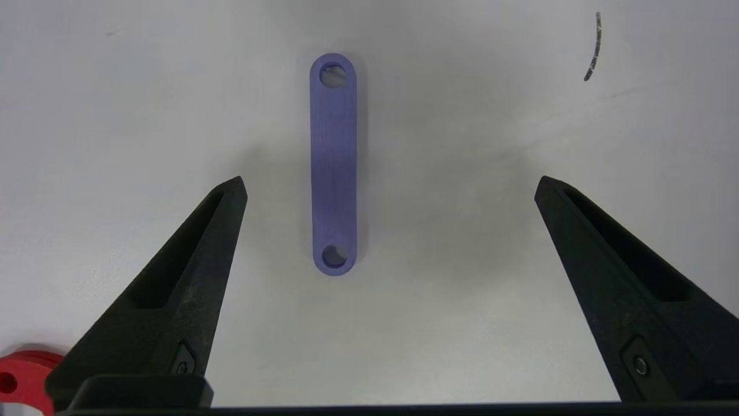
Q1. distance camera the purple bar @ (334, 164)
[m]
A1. Around 0.148 m

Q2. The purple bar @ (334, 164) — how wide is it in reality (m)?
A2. Around 0.018 m

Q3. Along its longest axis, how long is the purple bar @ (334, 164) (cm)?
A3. Around 8.8 cm

